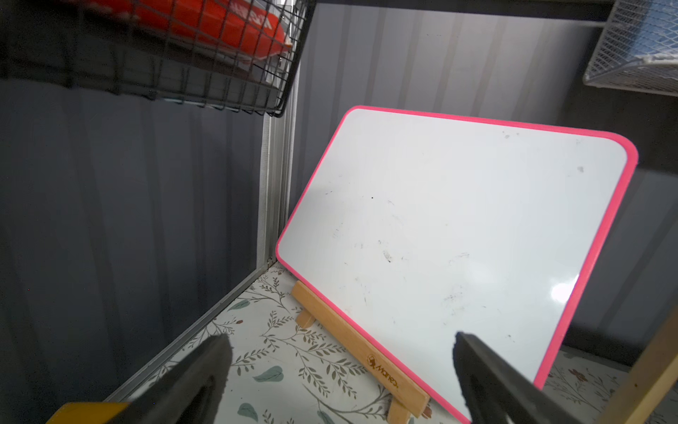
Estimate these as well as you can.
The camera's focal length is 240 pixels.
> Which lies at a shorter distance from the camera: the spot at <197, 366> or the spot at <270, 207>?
spot at <197, 366>
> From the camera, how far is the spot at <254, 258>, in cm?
46
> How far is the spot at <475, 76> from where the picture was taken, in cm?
35
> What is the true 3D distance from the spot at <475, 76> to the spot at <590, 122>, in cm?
16
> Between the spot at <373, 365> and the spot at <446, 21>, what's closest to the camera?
spot at <373, 365>
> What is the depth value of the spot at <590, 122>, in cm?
32
